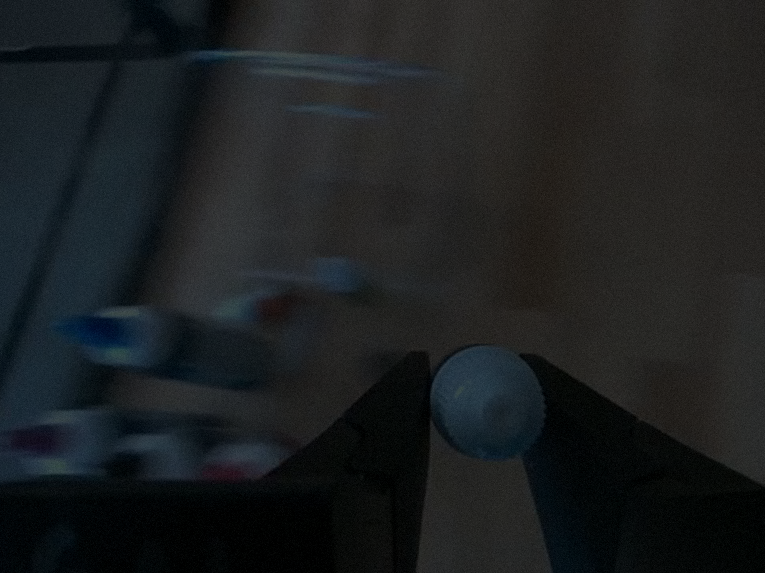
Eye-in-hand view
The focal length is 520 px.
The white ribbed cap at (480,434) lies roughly 3.2 cm from the fingertips.
